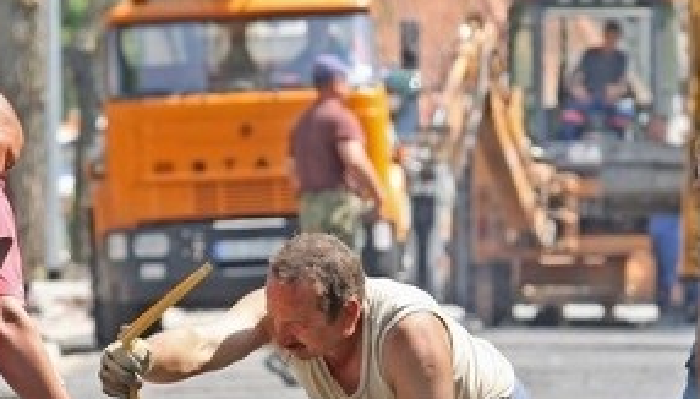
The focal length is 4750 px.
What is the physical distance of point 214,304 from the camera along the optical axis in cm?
3486

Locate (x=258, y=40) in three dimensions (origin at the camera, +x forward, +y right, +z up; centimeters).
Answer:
(3393, -66, 114)

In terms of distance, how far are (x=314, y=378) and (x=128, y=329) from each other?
1049mm

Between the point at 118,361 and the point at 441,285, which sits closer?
the point at 118,361

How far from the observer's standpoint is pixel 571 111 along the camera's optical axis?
4200 cm

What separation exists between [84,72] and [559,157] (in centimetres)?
1308

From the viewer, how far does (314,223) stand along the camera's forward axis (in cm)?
2902

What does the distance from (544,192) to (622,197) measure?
0.67 m

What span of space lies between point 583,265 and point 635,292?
63 cm

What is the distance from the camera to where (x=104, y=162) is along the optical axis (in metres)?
34.8

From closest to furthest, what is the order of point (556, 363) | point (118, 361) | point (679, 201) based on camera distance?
1. point (118, 361)
2. point (556, 363)
3. point (679, 201)

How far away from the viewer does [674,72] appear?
43642mm

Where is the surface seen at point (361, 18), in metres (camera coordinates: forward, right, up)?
(33.72, 0.08, 1.29)

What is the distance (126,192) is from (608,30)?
316 inches

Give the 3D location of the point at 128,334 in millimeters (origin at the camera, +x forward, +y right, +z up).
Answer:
(12102, -565, -343)

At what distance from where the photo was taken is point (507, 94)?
41.6 meters

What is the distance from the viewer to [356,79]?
110ft

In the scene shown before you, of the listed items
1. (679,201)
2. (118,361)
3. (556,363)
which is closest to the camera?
(118,361)

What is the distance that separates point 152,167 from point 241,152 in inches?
26.1

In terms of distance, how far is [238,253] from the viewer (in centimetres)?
3405

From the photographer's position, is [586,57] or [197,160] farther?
[586,57]

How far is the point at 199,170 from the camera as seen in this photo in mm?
34144

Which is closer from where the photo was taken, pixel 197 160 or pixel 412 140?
pixel 197 160
